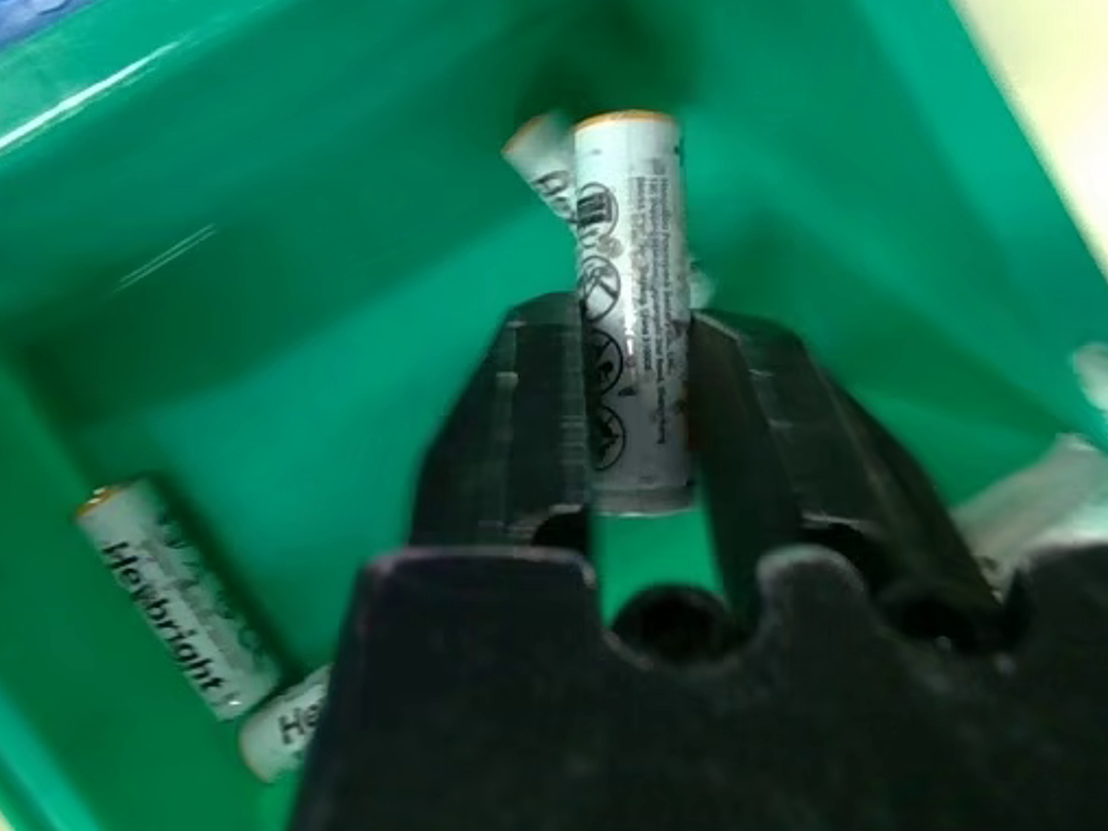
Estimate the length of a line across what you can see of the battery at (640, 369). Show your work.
Real size ≈ 4.9 cm
Endpoints: (623, 113), (651, 514)
Size in pixels = √((651 - 623)² + (514 - 113)²) = 402 px
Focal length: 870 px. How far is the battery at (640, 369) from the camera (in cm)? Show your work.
Depth = focal length × real size / size in pixels = 870 × 4.9 / 402 = 10.6 cm
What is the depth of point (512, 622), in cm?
5.7
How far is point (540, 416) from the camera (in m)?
0.077
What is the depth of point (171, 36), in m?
0.093
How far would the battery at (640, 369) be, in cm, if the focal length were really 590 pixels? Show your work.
Depth = focal length × real size / size in pixels = 590 × 4.9 / 402 = 7.2 cm
